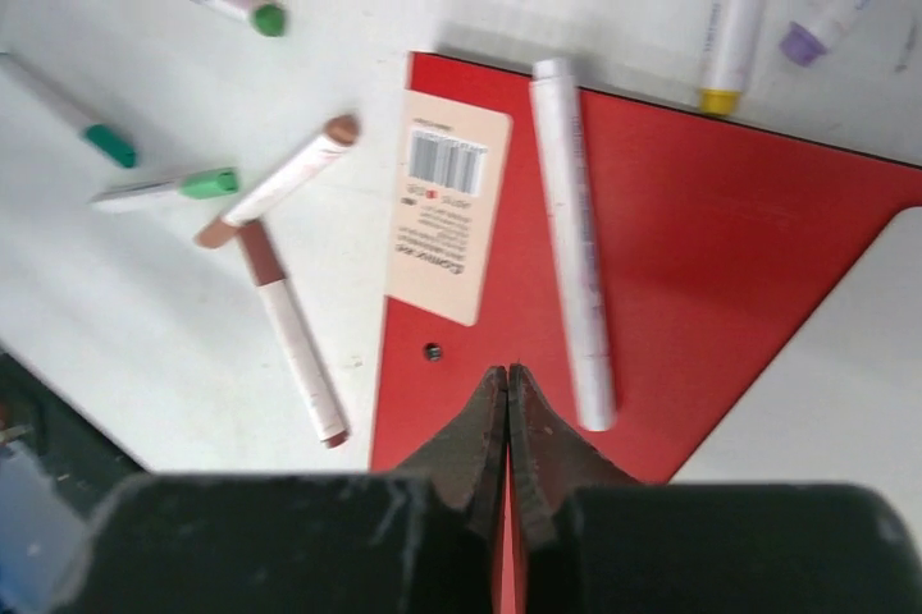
Question: How long is the white marker at (555, 95), as best you can tell?
Answer: ~12.4 centimetres.

Question: Quick check: width of the white marker at (555, 95)?
Answer: ~1.4 centimetres.

Question: Depth estimate for the white marker at (555, 95), please.
Answer: ~16.8 centimetres.

